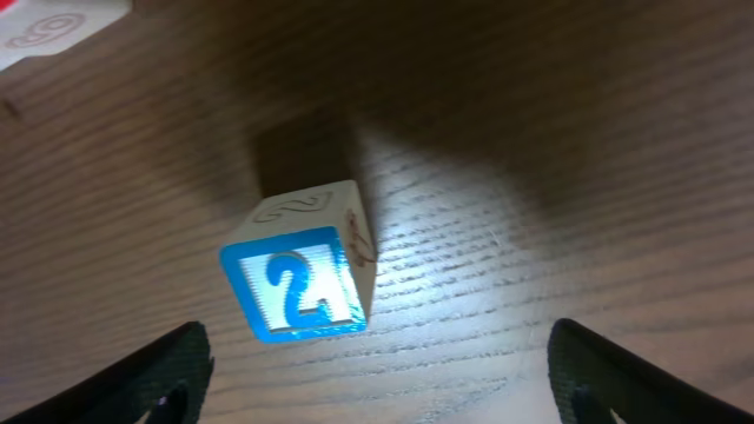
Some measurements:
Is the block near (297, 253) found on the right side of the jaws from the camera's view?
No.

